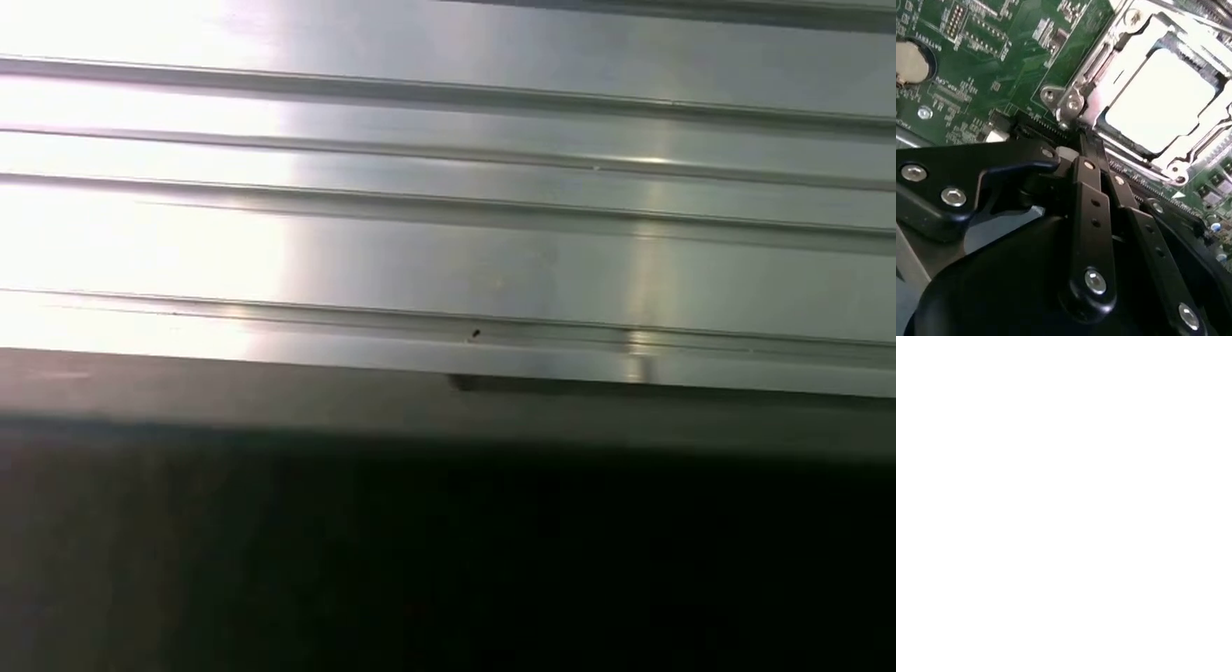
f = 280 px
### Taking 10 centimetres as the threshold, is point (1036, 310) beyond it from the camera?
no

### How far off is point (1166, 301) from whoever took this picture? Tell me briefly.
Seen from the camera, point (1166, 301) lies at a depth of 6.8 centimetres.

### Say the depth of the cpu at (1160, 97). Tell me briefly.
The cpu at (1160, 97) lies at roughly 13.6 centimetres from the camera.

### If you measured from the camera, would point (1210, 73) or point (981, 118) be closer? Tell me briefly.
Comparing point (1210, 73) and point (981, 118), the smaller distance from the camera belongs to point (1210, 73).

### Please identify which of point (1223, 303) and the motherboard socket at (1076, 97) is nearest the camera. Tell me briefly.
Comparing point (1223, 303) with the motherboard socket at (1076, 97), the nearer to the camera is point (1223, 303).

